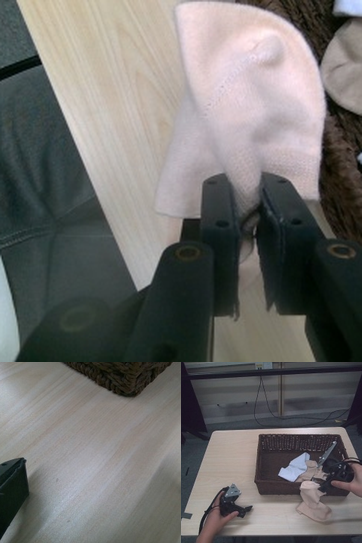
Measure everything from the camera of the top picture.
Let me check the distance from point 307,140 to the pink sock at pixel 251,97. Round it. 3 cm
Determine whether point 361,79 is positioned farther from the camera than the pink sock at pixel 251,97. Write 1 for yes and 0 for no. 1
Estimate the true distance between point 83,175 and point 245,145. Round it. 30 cm
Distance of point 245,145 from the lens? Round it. 12 cm
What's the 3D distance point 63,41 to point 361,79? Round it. 23 cm
